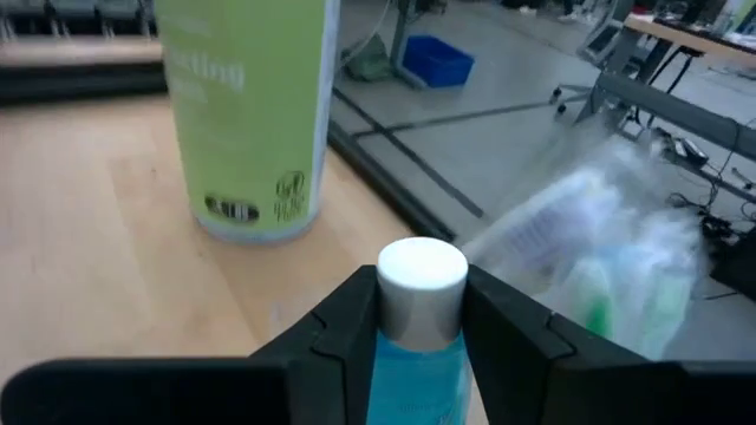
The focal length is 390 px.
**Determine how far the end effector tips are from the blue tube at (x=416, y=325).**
around 2.0 cm

